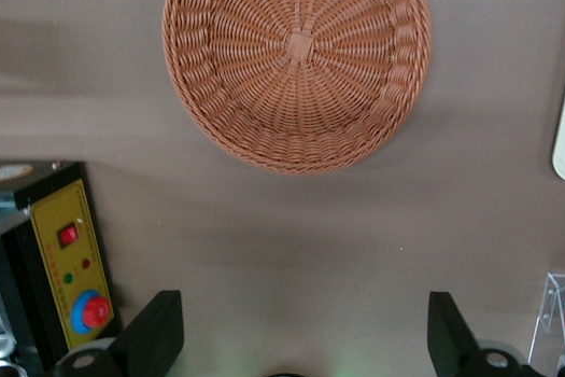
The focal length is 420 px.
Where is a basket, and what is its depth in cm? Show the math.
Position in the image: (297, 17)
Edges: (164, 37), (431, 37)
Apparent size = 431 − 164 = 267 px
Actual size ≈ 28.9 cm
Depth = focal length × actual size ÷ apparent size = 420 × 28.9 ÷ 267 = 45.5 cm
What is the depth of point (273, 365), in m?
0.672
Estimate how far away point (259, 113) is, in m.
0.521
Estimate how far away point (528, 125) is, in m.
0.510
